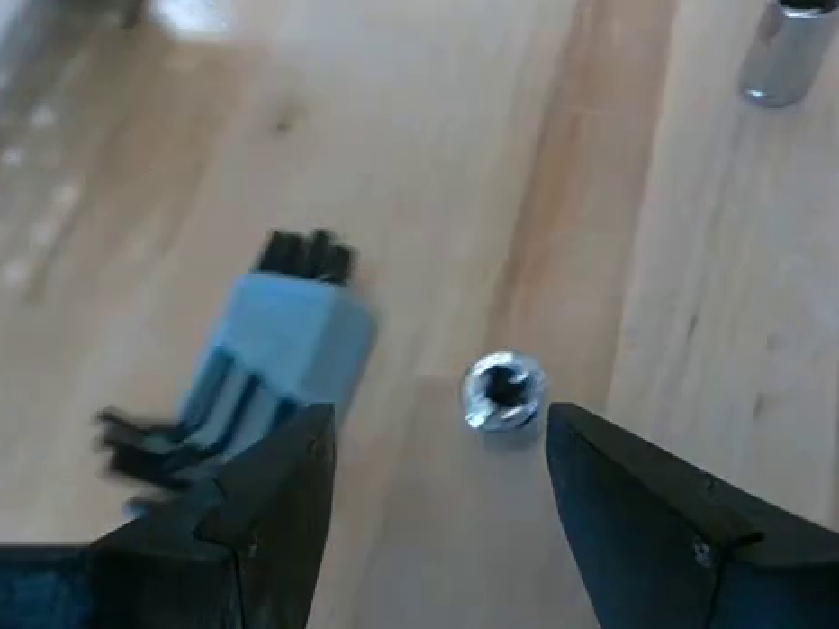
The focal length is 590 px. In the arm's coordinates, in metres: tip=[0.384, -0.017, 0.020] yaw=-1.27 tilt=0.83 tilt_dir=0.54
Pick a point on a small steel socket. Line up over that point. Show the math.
Small steel socket: at (501, 391)
Where the gripper would land: (470, 462)
Gap right in the picture ≈ 0.010 m
Gap up in the picture ≈ 0.011 m
Picture right, in the arm's axes = (cos(yaw), sin(yaw)) = (cos(-1.27), sin(-1.27)) = (0.296, -0.955)
Picture up, in the arm's axes = (-sin(yaw), cos(yaw)) = (0.955, 0.296)
Move = gap right * picture right + gap up * picture up = 0.010 * (0.296, -0.955) + 0.011 * (0.955, 0.296) = (0.013, -0.006) m
New position = tip + move = (0.384, -0.017) + (0.013, -0.006) = (0.397, -0.023) m
Distance to move = sqrt(0.013^2 + (-0.006)^2) = 0.014 m
Lined up to begin with (within 0.02 m)? 0.014 < 0.02, so yes
